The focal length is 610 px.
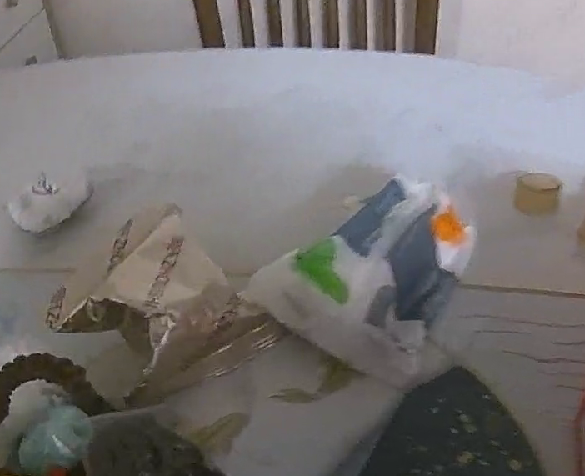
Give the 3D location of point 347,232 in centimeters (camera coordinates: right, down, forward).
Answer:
(2.4, -0.3, 27.1)

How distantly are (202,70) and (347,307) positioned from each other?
13.72 inches

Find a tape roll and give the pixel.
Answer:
(537, 191)

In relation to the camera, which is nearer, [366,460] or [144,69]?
[366,460]

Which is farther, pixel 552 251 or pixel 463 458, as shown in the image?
pixel 552 251

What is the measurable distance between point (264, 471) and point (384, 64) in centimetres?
38.8

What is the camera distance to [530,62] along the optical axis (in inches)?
47.46

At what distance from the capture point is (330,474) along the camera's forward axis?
241 millimetres

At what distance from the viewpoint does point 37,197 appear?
0.358 meters

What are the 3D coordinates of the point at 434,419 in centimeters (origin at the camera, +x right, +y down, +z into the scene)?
(6.4, 7.7, 26.1)

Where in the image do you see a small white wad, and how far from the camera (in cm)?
(45,202), 35.7 cm

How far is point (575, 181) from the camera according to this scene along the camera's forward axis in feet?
1.306

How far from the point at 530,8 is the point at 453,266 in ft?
3.371

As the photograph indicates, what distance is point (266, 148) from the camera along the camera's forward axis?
0.428 m

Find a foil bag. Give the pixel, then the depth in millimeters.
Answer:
(153,293), 261 millimeters

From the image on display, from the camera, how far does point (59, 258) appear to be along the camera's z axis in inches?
13.88

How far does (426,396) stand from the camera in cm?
27.0

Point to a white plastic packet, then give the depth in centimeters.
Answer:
[370,285], 26.0 centimeters

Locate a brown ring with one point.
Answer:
(12, 402)

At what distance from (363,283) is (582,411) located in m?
0.113

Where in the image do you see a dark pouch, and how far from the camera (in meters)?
(145, 468), 0.212 meters

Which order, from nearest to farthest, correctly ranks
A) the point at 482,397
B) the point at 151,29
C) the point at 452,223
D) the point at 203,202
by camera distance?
the point at 482,397
the point at 452,223
the point at 203,202
the point at 151,29

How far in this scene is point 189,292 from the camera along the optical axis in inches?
10.50
